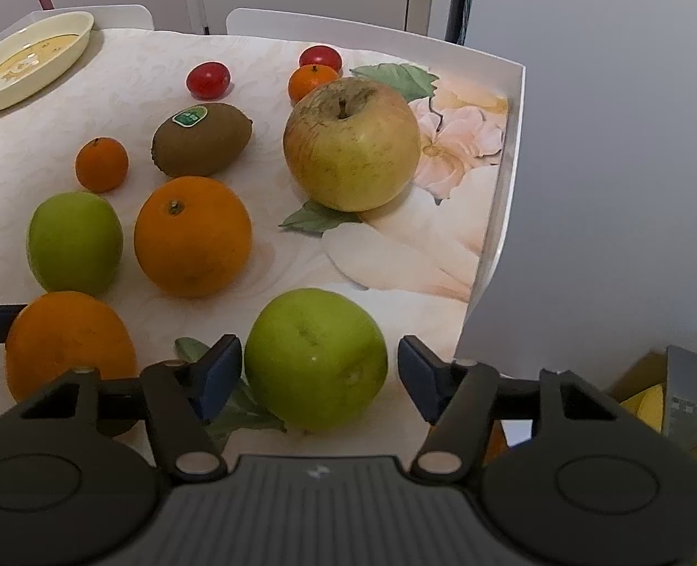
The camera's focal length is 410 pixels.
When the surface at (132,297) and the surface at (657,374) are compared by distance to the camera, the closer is the surface at (132,297).
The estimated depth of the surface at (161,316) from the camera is 0.19 meters.
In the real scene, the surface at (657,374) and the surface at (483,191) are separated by 0.74 meters, point to point.
